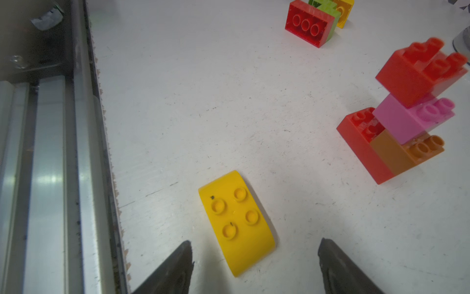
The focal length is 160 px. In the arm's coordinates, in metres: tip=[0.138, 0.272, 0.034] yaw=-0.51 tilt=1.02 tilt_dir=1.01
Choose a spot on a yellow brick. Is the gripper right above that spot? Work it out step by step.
Yellow brick: at (242, 231)
Going straight down, the gripper lands at: (249, 247)
Gap right in the image ≈ -0.005 m
Gap up in the image ≈ 0.009 m
Image right, in the arm's axes = (cos(yaw), sin(yaw)) = (cos(-0.51), sin(-0.51)) = (0.873, -0.488)
Image up, in the arm's axes = (-sin(yaw), cos(yaw)) = (0.488, 0.873)
Move = gap right × image right + gap up × image up = -0.005 × (0.873, -0.488) + 0.009 × (0.488, 0.873) = (0.000, 0.010) m
Goal = tip + move = (0.138, 0.272) + (0.000, 0.010) = (0.138, 0.282) m
Length of the move = √(0.000² + 0.010²) = 0.010 m
Lined up (within 0.02 m)? 0.010 < 0.02, so yes
